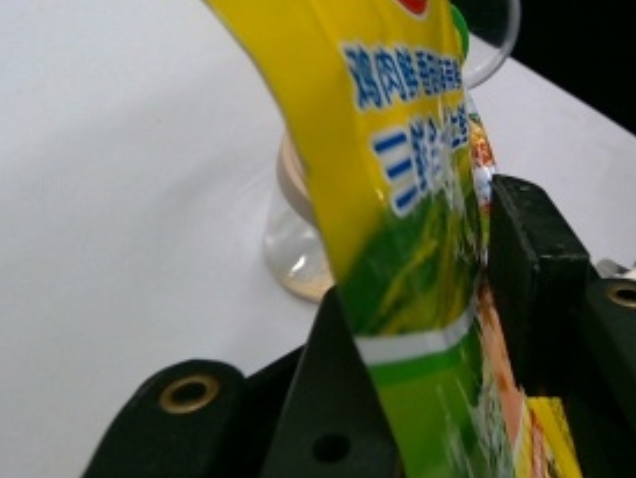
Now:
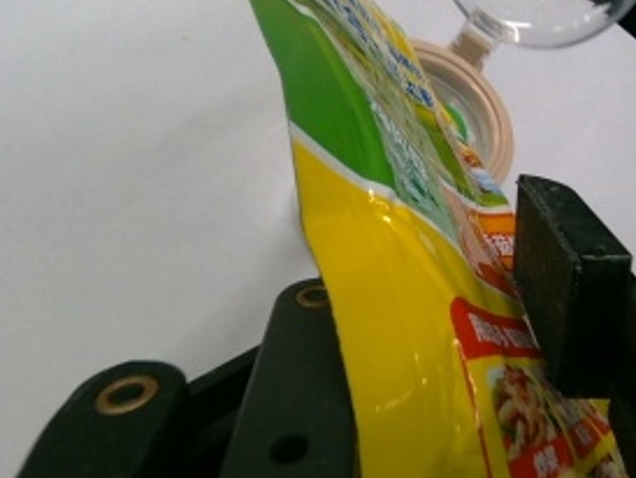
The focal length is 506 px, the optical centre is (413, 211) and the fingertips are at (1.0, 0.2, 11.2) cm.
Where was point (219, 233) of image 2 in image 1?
[201, 280]
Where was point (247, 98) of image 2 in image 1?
[217, 165]
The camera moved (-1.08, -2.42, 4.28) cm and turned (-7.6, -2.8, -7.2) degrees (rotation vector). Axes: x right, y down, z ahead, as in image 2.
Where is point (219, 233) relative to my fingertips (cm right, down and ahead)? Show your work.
Match in image 1: (201, 280)
Lens distortion: small
Without the rotation = (201, 280) rotated by (7.6, 2.8, 7.2) degrees = (228, 187)
Parallax in y = 187 - 233 = -46 px
Pixels from centre = 187 - 211 = -24 px
Depth = (focal length × move down - pixels from centre × move ahead) / parallax = (506 × (-2.42) - (-24) × 4.28) / (-46) = (-1224.52 - (-102.72)) / (-46) = -1121.8 / (-46) = 24.4 cm
Right of the camera = (x - centre x) × depth / focal length = (219 - 413) × 24.4 / 506 = -9.4 cm
Down from the camera = (y - centre y) × depth / focal length = (233 - 211) × 24.4 / 506 = 1.1 cm
From the fingertips = (right, down, depth) - fingertips = (-9.4, 1.1, 24.4) - (1.0, 0.2, 11.2) = (-10.4, 0.9, 13.2) cm
Is that point where the fingertips would close? no
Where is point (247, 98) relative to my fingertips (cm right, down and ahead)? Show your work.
Match in image 1: (217, 165)
Lens distortion: small
Without the rotation = (217, 165) rotated by (7.6, 2.8, 7.2) degrees = (252, 75)
Parallax in y = 75 - 98 = -23 px
Pixels from centre = 75 - 211 = -136 px
Depth = (focal length × move down - pixels from centre × move ahead) / parallax = (506 × (-2.42) - (-136) × 4.28) / (-23) = (-1224.52 - (-582.08)) / (-23) = -642.44 / (-23) = 27.9 cm
Right of the camera = (x - centre x) × depth / focal length = (247 - 413) × 27.9 / 506 = -9.2 cm
Down from the camera = (y - centre y) × depth / focal length = (98 - 211) × 27.9 / 506 = -6.2 cm
From the fingertips = (right, down, depth) - fingertips = (-9.2, -6.2, 27.9) - (1.0, 0.2, 11.2) = (-10.2, -6.4, 16.7) cm
Is that point where the fingertips would close? no
